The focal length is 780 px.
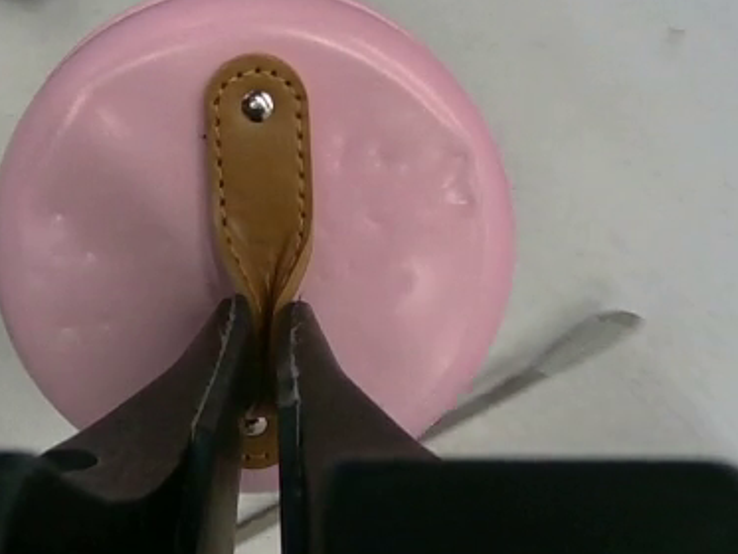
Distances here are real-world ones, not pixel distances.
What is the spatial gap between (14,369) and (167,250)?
270 millimetres

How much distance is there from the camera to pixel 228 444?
9.7 cm

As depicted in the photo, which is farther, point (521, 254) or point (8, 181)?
point (521, 254)

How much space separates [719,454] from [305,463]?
407 mm

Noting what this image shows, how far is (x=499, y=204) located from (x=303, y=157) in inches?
1.61

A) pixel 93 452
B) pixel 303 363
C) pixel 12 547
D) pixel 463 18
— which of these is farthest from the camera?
pixel 463 18

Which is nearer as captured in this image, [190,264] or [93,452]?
[93,452]

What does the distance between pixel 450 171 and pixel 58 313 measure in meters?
0.081

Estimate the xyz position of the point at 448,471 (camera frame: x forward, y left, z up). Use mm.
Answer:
(35, -3, -9)

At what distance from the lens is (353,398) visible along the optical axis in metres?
0.098

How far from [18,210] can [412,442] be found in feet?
0.321

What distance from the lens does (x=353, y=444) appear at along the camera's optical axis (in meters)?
0.083

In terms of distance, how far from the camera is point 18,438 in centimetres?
37.4

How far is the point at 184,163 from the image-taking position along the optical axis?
0.468 feet

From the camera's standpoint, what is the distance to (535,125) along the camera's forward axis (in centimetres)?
41.6

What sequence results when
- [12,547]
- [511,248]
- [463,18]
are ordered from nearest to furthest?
[12,547]
[511,248]
[463,18]

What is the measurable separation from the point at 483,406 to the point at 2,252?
11.87 inches

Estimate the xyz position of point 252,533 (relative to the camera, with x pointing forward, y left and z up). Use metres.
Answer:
(0.391, 0.059, -0.128)

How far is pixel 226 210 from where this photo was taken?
0.469ft

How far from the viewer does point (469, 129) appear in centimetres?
15.0

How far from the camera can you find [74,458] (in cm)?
7.4

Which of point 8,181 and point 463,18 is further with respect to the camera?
point 463,18

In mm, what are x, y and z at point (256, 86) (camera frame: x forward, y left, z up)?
(138, 21, 35)
